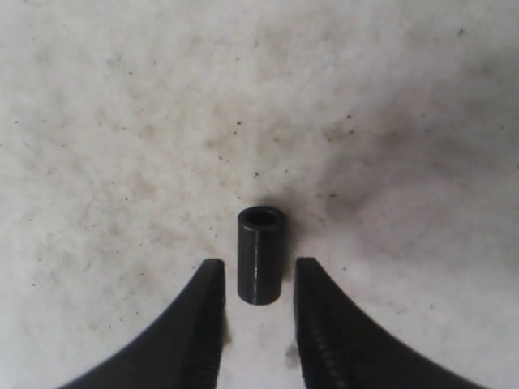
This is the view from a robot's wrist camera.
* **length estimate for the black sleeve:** 38 mm
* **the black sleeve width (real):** 18 mm
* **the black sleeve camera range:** 145 mm
